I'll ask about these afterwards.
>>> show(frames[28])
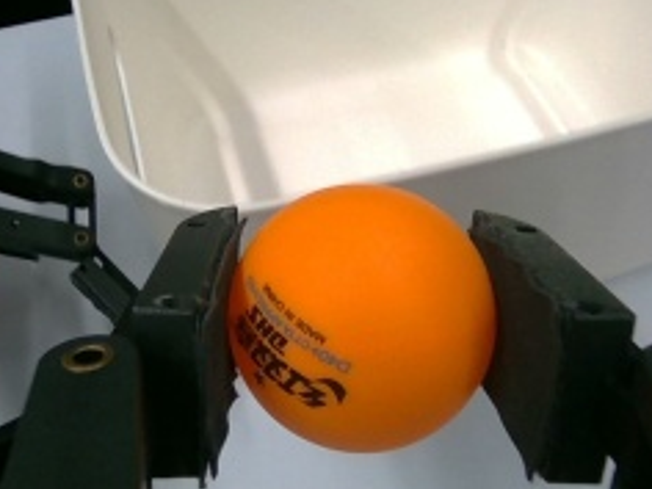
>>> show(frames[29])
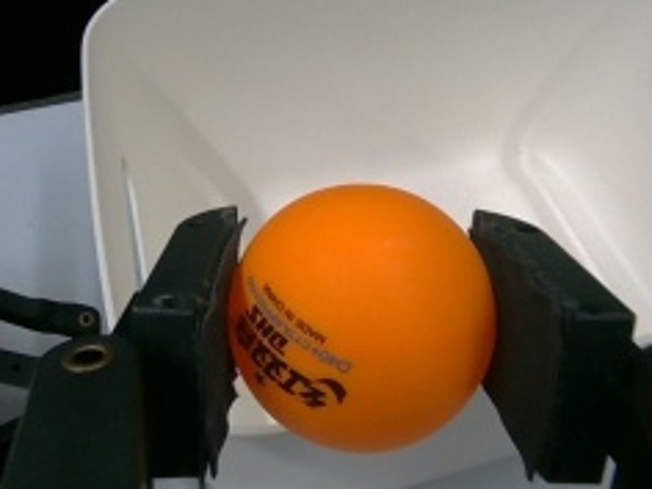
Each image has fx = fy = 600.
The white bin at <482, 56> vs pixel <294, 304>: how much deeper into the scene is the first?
around 0.245 metres
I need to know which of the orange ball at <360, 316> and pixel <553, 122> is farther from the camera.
pixel <553, 122>
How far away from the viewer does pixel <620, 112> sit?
around 0.317 metres
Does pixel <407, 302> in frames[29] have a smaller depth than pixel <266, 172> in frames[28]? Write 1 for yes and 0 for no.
1
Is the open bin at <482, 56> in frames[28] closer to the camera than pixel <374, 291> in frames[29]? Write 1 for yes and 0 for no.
0
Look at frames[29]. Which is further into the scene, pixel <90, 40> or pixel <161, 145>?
pixel <161, 145>
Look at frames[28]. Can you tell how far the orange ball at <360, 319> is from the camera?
around 0.067 metres
